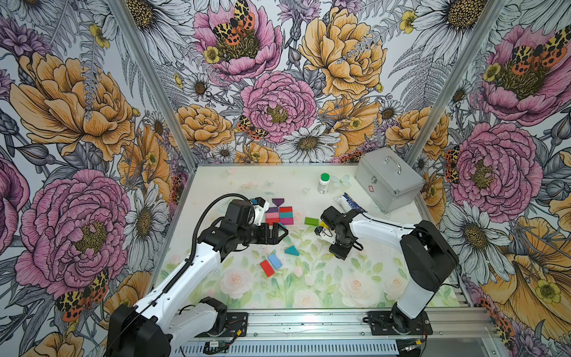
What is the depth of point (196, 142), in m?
1.172
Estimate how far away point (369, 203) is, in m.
1.083
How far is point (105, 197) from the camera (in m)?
0.686
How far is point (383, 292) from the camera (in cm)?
82.6
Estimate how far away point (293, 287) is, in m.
0.836
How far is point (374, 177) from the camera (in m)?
1.013
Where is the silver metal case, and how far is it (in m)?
(378, 172), 0.992 m
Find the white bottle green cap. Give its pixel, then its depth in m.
(322, 186), 1.077 m
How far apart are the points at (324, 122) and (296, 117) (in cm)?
13.7
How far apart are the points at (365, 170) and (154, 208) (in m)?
0.933
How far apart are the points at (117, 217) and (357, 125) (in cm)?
102.6
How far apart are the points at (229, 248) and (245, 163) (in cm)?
77.5
